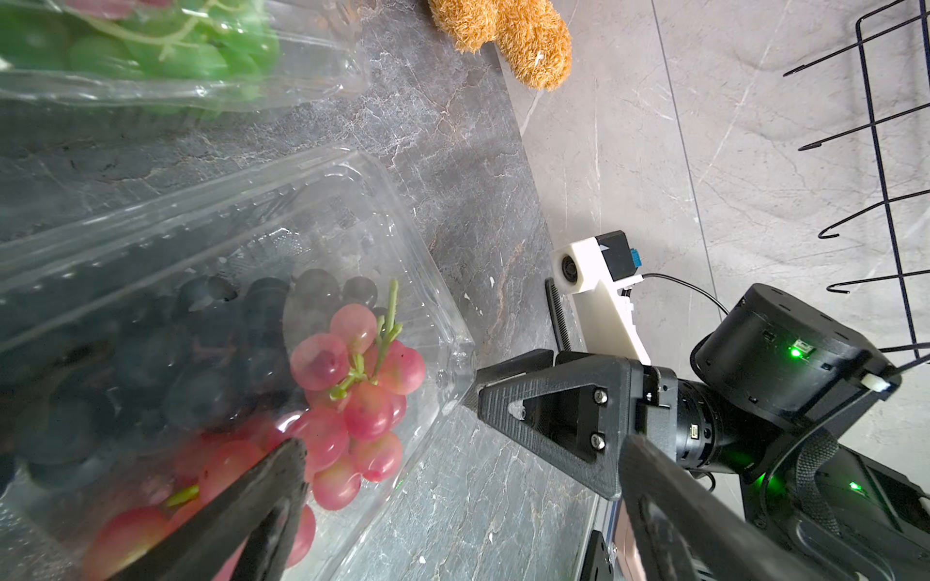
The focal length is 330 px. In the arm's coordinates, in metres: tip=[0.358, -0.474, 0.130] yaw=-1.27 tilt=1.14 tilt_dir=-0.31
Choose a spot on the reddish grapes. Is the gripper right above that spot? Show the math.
Reddish grapes: at (351, 403)
Going straight down, the gripper lands at: (343, 448)
Gap right in the picture ≈ 0.002 m
Gap up in the picture ≈ 0.016 m
Picture right, in the arm's axes = (cos(yaw), sin(yaw)) = (cos(-1.27), sin(-1.27)) = (0.296, -0.955)
Picture up, in the arm's axes = (-sin(yaw), cos(yaw)) = (0.955, 0.296)
Move = gap right * picture right + gap up * picture up = 0.002 * (0.296, -0.955) + 0.016 * (0.955, 0.296) = (0.016, 0.003) m
Target = tip + move = (0.358, -0.474) + (0.016, 0.003) = (0.374, -0.471) m
Distance to move = sqrt(0.016^2 + 0.003^2) = 0.016 m
Lined up (within 0.02 m)? 0.016 < 0.02, so yes
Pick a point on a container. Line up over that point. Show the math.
Container: at (351, 211)
Going straight down, the gripper lands at: (343, 448)
Gap right in the picture ≈ 0.013 m
Gap up in the picture ≈ 0.128 m
Picture right, in the arm's axes = (cos(yaw), sin(yaw)) = (cos(-1.27), sin(-1.27)) = (0.296, -0.955)
Picture up, in the arm's axes = (-sin(yaw), cos(yaw)) = (0.955, 0.296)
Move = gap right * picture right + gap up * picture up = 0.013 * (0.296, -0.955) + 0.128 * (0.955, 0.296) = (0.126, 0.025) m
Target = tip + move = (0.358, -0.474) + (0.126, 0.025) = (0.484, -0.449) m
Distance to move = sqrt(0.126^2 + 0.025^2) = 0.128 m
Lined up to begin with (within 0.02 m)? 0.128 >= 0.02, so no
